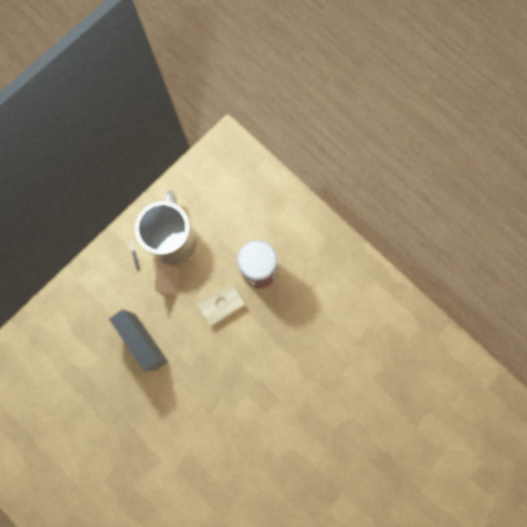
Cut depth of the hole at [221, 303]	1.0 centimeters
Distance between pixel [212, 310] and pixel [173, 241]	15.2 centimeters
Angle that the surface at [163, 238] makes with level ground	0°
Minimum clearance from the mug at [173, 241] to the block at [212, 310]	8.4 centimeters
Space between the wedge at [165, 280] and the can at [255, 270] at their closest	11.6 centimeters
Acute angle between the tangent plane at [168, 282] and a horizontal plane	70°
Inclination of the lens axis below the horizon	80°
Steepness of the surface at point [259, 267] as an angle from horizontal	1°
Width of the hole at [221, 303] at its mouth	2.3 centimeters
